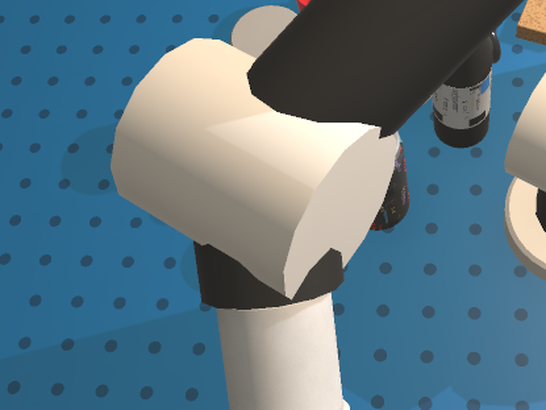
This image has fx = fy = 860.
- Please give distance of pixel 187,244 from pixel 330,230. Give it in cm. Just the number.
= 47.4
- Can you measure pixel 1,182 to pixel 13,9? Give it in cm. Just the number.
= 24.4
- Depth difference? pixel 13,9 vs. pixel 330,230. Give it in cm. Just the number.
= 64.8
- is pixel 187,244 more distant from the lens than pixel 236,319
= Yes
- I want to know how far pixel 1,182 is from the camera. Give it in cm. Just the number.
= 100.0
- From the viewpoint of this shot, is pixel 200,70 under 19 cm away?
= No
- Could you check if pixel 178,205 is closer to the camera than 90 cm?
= Yes
